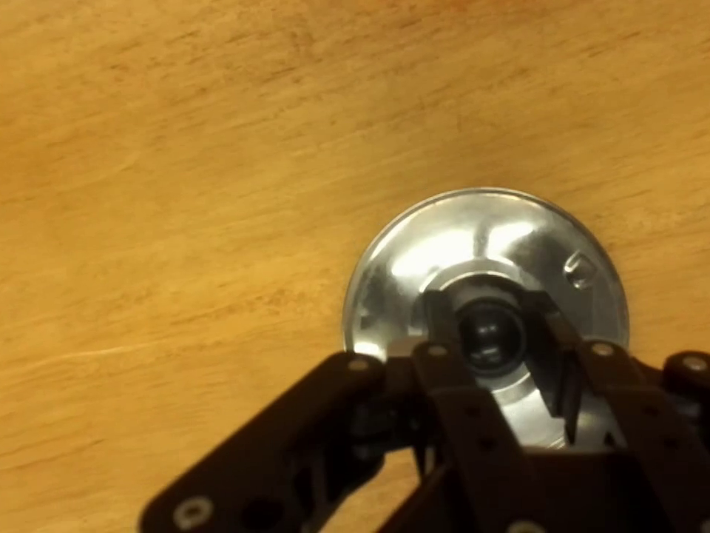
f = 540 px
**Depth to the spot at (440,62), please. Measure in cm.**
Looking through the camera, the spot at (440,62) is about 18.8 centimeters away.

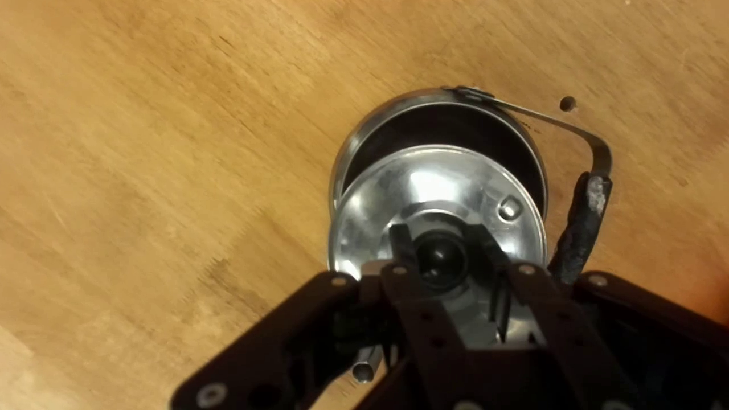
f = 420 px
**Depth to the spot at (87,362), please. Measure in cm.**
Looking through the camera, the spot at (87,362) is about 30.5 centimeters away.

